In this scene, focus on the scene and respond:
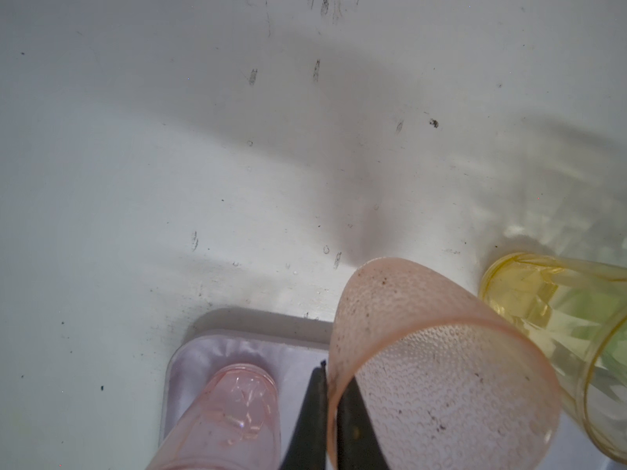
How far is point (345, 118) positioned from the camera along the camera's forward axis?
0.168 metres

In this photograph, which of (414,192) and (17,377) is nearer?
(414,192)

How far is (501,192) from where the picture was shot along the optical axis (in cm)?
17.8

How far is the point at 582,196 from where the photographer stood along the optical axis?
0.586 feet

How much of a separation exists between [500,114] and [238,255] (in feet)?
0.650

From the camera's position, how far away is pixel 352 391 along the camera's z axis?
0.080m

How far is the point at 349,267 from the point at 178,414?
16.2 centimetres

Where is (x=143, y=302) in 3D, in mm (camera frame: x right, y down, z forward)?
(-116, 43, 192)

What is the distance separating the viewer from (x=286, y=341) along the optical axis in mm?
192

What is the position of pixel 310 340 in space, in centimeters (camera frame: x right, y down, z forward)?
(-0.1, 7.3, 19.8)

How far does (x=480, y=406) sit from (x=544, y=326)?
0.063 metres

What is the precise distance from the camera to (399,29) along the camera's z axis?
0.520 feet

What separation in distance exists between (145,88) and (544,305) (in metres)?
0.257

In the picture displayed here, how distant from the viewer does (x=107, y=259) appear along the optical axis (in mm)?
186

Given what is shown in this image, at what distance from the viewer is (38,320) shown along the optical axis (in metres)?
0.194

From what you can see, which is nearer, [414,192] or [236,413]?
[236,413]

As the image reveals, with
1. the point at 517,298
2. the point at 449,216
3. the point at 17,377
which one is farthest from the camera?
the point at 17,377

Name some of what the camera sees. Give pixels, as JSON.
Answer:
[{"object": "dimpled pink glass", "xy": [436, 366]}, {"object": "amber glass", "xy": [607, 357]}]
